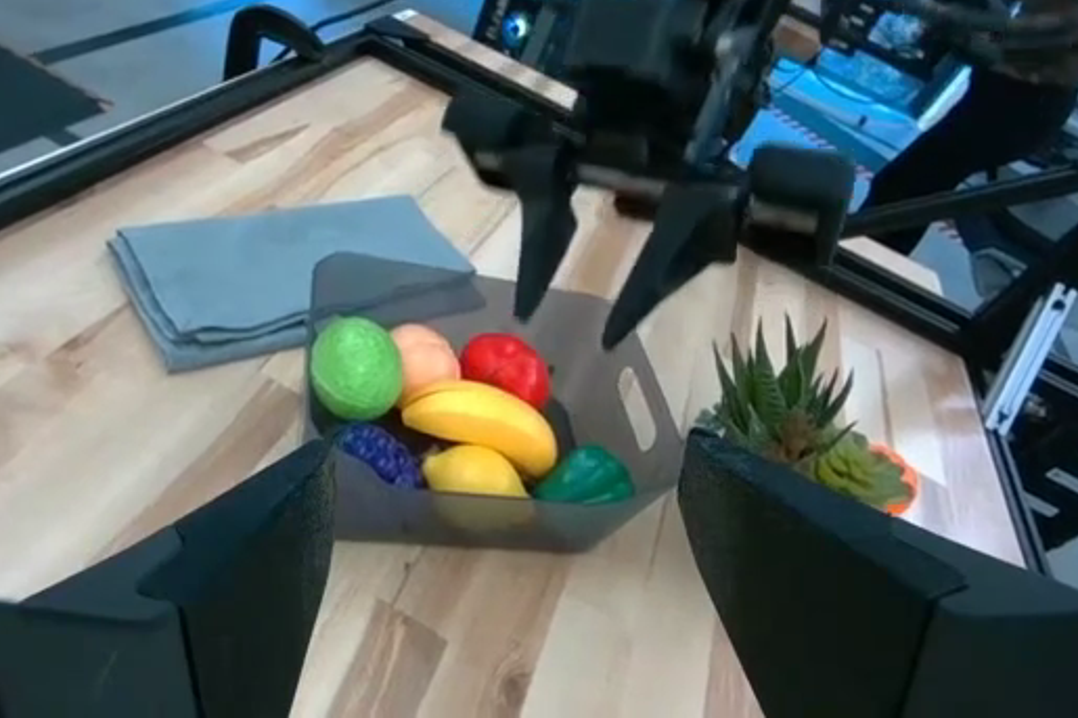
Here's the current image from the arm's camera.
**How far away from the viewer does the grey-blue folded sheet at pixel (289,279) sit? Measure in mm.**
454 millimeters

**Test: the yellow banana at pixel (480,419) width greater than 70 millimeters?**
nope

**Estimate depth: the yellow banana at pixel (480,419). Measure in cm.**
35.8 centimeters

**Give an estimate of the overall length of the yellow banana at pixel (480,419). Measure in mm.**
86 millimeters

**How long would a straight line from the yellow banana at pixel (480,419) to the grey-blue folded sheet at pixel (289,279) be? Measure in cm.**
17.6 centimeters

